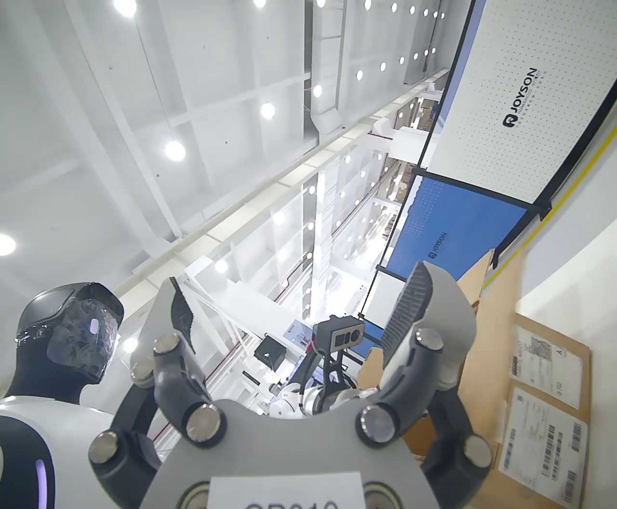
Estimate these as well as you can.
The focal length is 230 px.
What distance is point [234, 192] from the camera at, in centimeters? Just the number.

566.8

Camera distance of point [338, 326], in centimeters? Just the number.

31.3

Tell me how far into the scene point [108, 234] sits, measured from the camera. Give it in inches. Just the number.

165.8

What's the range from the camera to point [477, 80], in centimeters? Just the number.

164.7

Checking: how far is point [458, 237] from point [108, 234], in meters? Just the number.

5.525

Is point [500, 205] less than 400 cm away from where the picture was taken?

yes

